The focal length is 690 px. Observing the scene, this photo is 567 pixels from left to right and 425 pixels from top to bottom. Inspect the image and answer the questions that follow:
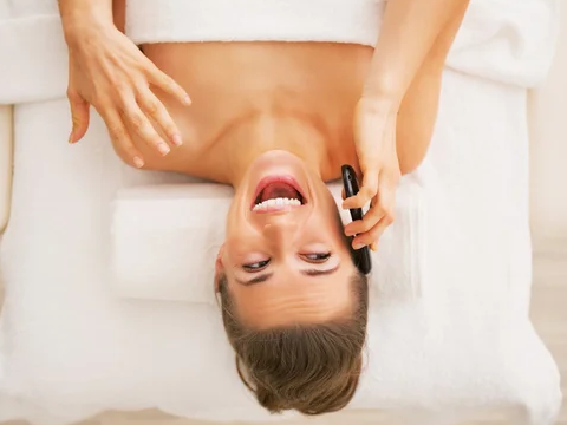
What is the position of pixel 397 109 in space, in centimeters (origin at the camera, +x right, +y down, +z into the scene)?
(16, -15, 100)

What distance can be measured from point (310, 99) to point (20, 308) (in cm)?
58

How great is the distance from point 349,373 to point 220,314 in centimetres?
24

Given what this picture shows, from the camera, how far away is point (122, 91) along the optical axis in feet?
3.15

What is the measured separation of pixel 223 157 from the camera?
1.06 meters

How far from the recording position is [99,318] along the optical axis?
1123 mm

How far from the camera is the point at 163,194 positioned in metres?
1.07

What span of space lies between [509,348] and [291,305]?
0.43 metres

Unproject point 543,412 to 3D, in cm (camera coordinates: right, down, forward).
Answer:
(43, 33, 116)

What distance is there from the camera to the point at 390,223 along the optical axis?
969 millimetres

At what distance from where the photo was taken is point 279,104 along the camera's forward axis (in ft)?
3.42

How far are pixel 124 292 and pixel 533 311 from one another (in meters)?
1.01

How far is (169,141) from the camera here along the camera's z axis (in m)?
1.04

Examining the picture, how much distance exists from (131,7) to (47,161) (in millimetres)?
292

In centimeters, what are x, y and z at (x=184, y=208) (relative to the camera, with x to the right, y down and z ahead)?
(-15, -1, 105)

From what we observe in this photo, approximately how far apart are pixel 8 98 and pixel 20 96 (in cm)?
2

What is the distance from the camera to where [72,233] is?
3.68 ft

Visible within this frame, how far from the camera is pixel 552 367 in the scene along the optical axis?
117 cm
